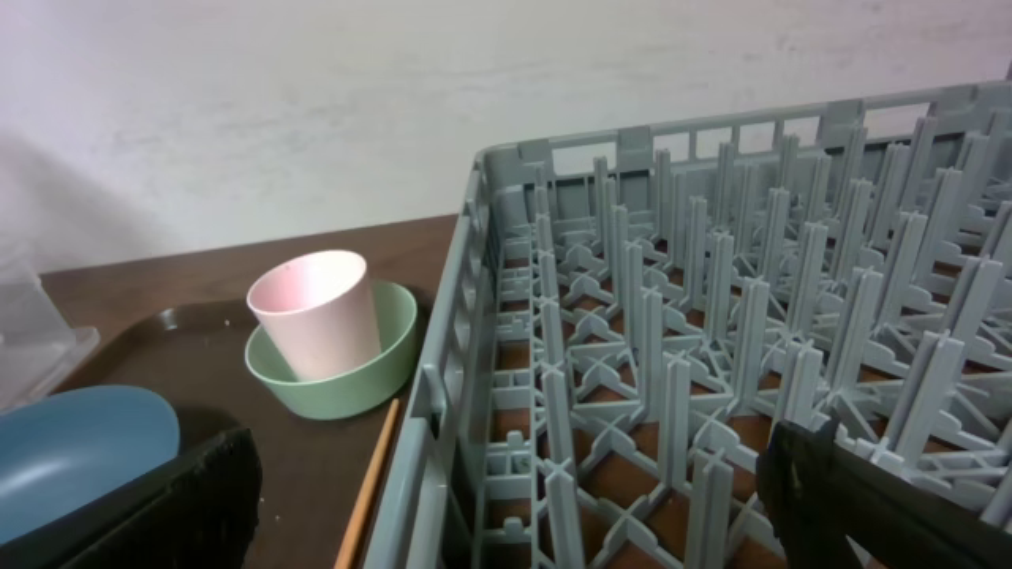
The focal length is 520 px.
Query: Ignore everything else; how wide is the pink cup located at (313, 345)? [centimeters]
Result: Maybe 6.5 cm.
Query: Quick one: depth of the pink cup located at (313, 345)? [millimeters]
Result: I'd say 310 mm.
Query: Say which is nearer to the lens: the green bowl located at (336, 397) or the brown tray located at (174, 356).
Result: Closer: the green bowl
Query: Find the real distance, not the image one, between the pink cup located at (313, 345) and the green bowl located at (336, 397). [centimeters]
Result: Around 3.5 cm, point to point.
